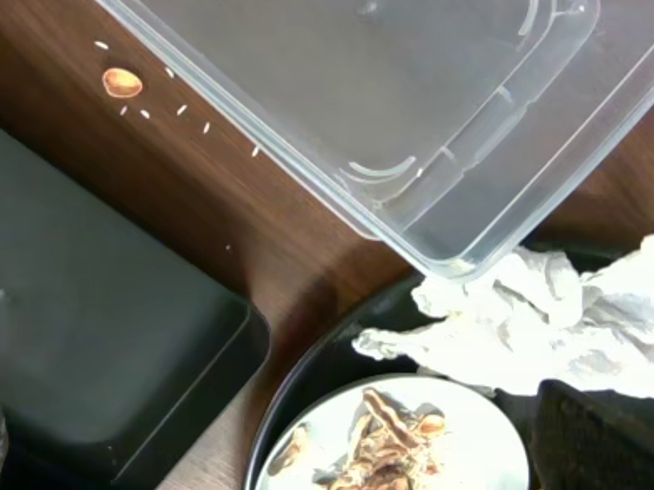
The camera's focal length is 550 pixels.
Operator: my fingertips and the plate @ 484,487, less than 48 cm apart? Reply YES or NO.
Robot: YES.
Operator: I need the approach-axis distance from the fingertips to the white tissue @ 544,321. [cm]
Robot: Roughly 18.9 cm.
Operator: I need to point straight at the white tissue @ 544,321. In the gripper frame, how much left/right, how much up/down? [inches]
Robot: Right by 6.3 in, down by 4.8 in.
